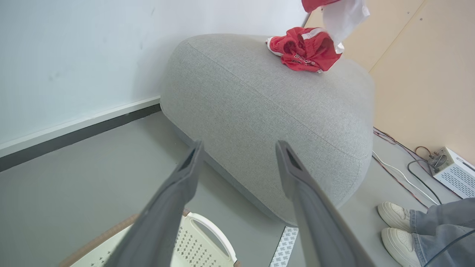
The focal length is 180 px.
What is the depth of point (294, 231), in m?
0.541
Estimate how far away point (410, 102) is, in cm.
112.3
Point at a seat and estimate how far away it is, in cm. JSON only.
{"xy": [259, 104], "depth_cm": 38.6}
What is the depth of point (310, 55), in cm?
45.3
